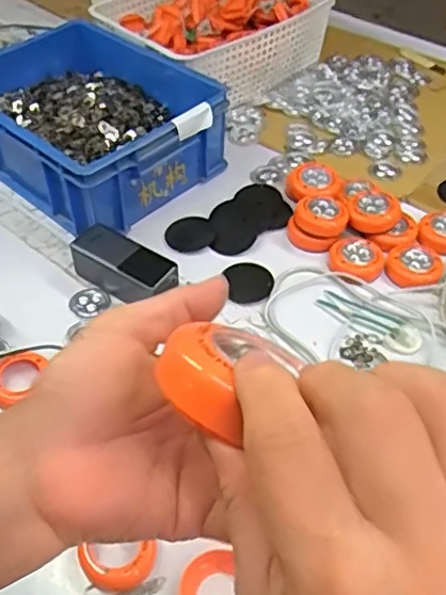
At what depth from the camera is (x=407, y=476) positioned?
14.4cm

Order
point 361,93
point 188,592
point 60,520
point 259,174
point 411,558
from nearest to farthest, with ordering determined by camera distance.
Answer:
point 411,558 < point 60,520 < point 188,592 < point 259,174 < point 361,93

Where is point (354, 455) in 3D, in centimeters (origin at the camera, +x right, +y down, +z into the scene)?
(3.2, 3.9, 14.9)

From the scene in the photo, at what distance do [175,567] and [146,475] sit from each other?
32.0cm

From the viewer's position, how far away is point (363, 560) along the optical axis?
0.137 meters

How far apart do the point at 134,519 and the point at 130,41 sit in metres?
0.884

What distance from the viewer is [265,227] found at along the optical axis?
0.809 metres

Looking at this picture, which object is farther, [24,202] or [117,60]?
[117,60]

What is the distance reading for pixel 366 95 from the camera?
102.4 cm

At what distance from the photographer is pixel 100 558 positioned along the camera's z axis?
1.668 ft

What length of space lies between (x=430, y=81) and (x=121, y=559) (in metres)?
0.952

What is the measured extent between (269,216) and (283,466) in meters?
0.687

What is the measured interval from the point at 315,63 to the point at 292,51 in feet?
0.246

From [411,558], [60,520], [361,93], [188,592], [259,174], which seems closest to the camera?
[411,558]

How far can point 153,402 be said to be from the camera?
25.2 centimetres

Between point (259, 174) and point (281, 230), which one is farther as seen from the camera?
point (259, 174)

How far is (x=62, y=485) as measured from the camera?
216mm

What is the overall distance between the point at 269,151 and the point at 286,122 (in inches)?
3.35

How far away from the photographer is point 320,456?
6.06 inches

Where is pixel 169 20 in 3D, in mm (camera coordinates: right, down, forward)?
(-95, -486, 1056)

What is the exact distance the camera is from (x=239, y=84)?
0.984m

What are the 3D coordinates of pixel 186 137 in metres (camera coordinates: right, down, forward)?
(-0.048, -0.209, 0.783)
